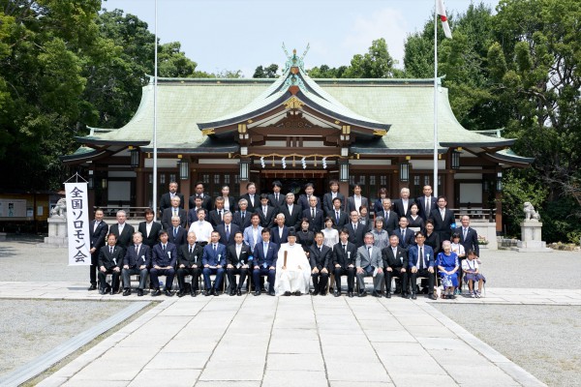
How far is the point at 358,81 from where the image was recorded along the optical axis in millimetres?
28375

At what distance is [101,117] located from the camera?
37906 mm

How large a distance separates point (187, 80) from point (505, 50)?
18832 mm

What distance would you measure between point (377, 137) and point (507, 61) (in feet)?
45.9

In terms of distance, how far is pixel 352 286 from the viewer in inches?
438

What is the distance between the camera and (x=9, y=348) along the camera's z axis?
6.79m

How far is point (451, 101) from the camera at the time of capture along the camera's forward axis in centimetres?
3366

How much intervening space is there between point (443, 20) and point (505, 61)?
50.1ft

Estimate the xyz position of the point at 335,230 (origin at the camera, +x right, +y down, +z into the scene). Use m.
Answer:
(0.90, 0.75, 11.93)

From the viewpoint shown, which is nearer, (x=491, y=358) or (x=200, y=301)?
(x=491, y=358)

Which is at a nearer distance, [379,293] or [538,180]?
[379,293]

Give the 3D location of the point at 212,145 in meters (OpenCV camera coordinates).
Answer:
(-2.98, -1.83, 22.83)

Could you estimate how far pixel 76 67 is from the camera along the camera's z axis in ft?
82.2

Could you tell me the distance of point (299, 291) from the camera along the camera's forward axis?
36.5 ft

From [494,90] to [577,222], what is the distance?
8.67 metres

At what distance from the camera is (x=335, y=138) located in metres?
22.3

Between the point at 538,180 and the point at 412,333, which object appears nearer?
the point at 412,333

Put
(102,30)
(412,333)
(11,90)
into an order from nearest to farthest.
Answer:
(412,333), (11,90), (102,30)

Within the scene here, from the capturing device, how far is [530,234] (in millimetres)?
23375

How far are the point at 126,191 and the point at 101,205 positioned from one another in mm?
1905

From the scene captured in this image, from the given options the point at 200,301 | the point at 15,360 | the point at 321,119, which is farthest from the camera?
the point at 321,119

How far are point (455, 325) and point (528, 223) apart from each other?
651 inches

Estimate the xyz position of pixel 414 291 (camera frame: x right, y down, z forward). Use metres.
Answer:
(2.32, 1.83, 11.13)
